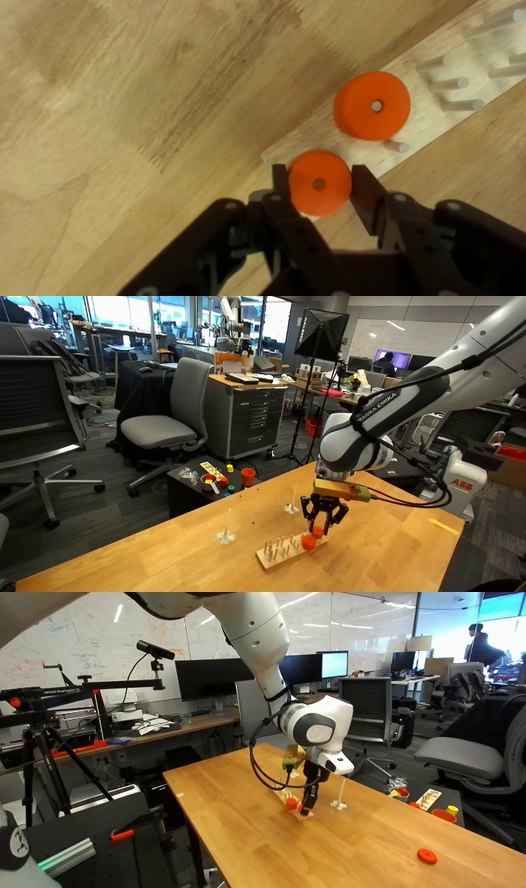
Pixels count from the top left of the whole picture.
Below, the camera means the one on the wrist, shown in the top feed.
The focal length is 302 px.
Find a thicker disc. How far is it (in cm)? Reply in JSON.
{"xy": [366, 110], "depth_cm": 15.7}
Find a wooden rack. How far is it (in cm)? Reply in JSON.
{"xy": [423, 122], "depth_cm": 18.9}
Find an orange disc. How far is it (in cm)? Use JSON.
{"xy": [319, 197], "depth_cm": 15.8}
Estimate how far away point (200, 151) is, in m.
0.192
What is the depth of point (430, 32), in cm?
18.6
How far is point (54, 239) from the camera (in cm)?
19.7
